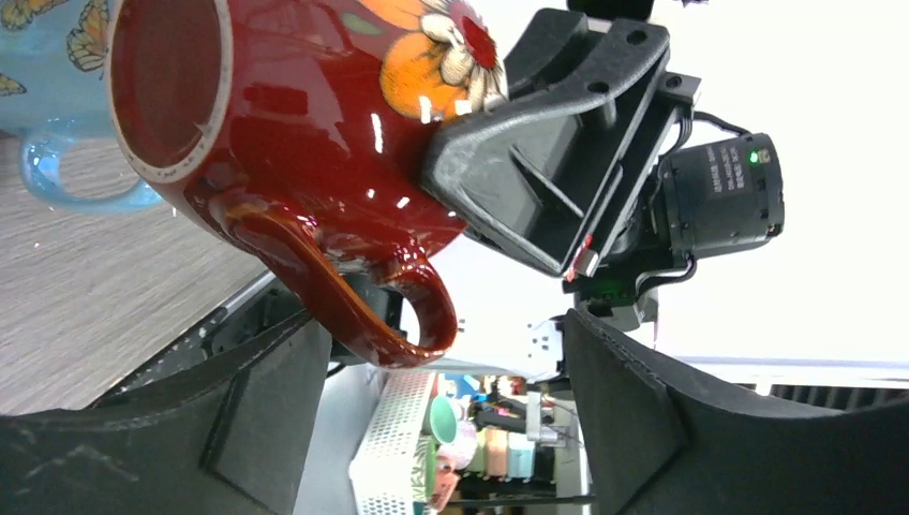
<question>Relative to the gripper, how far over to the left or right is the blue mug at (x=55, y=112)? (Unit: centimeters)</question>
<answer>Just about 19.3 cm left.</answer>
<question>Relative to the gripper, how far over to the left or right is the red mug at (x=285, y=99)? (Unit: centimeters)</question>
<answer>Just about 3.4 cm left.</answer>
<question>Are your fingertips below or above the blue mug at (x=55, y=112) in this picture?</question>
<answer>The fingertips appear below the blue mug at (x=55, y=112) in the picture.</answer>
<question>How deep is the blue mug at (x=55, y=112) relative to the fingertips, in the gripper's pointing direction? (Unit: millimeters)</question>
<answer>118 mm.</answer>
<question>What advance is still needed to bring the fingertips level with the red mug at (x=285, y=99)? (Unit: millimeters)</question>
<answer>9 mm.</answer>
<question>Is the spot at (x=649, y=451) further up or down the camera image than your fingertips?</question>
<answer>In the camera image, the spot at (x=649, y=451) appears further down.</answer>
